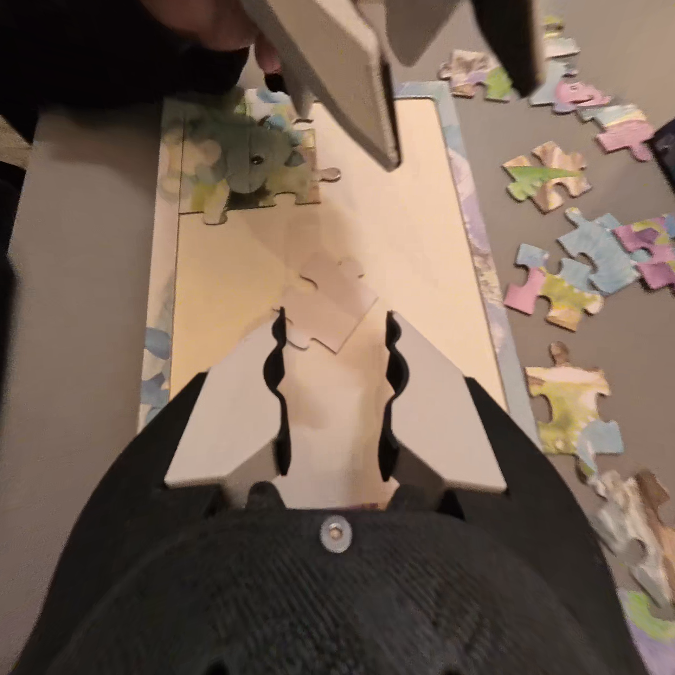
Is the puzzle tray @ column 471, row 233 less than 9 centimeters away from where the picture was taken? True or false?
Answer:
False
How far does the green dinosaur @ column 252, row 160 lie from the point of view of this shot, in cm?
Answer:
19.9
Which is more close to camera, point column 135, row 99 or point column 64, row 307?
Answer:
point column 64, row 307
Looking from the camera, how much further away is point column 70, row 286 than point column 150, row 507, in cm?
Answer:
11.7
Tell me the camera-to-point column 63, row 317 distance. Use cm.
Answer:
16.9
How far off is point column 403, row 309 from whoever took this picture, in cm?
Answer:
17.4
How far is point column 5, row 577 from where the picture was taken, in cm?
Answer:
13.6
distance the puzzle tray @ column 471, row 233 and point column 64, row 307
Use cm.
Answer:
25.8
